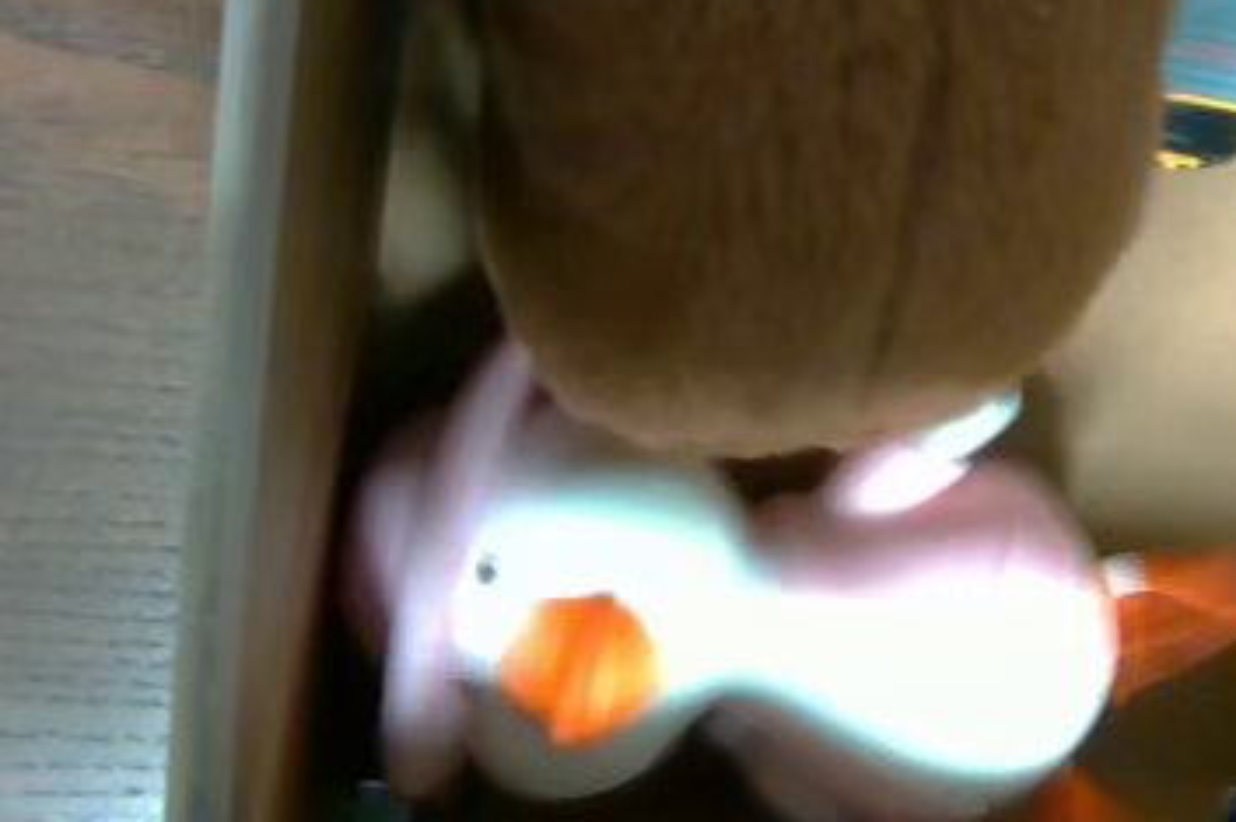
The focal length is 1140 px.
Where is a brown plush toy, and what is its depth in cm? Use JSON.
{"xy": [824, 8], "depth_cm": 9.4}
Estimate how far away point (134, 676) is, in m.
0.171
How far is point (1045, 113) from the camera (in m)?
0.100
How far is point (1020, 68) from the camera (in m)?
0.098
